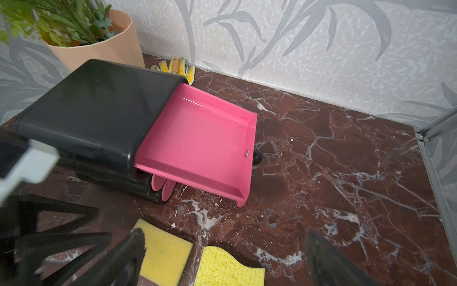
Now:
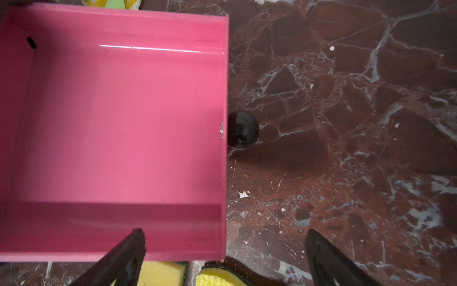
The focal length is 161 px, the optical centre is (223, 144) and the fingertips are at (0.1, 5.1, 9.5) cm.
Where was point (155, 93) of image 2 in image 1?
[212, 131]
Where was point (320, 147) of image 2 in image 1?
[284, 185]
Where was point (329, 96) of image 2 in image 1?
[289, 161]
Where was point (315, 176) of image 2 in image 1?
[281, 199]
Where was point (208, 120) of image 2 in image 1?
[239, 149]
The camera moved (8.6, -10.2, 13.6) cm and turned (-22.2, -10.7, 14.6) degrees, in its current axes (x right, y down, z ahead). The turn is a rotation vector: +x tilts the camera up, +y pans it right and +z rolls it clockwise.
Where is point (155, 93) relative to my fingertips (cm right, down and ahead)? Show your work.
Same point in image 1: (212, 131)
Lens distortion: small
Without the rotation = (212, 131) rotated by (22.2, 10.7, -14.6) degrees = (231, 63)
Shift in x = 231 - 155 = 76 px
Pixels from centre = 231 - 223 = 8 px
Depth = (focal length * move right - pixels from centre * move ahead) / shift = (161 * 8.6 - 8 * 13.6) / 76 = (1384.6 - 108.8) / 76 = 1275.8 / 76 = 16.8 cm
Right of the camera ~ -7.1 cm
Down from the camera ~ -5.0 cm
Offset = (right, down, depth) - fingertips = (-7.1, -5.0, 16.8) - (0.1, 5.1, 9.5) = (-7.2, -10.1, 7.3) cm
Between the fingers? no
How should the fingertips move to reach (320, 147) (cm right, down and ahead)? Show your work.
Same point in image 1: (284, 185)
Lens distortion: small, but non-square pixels can throw off triangulation
Depth ~ 20.4 cm
Right of the camera = (x - centre x) * depth / focal length = (320 - 223) * 20.4 / 161 = 12.3 cm
Down from the camera = (y - centre y) * depth / focal length = (147 - 144) * 20.4 / 161 = 0.4 cm
Offset = (right, down, depth) - fingertips = (12.3, 0.4, 20.4) - (0.1, 5.1, 9.5) = (12.2, -4.7, 10.9) cm
Between the fingers? no
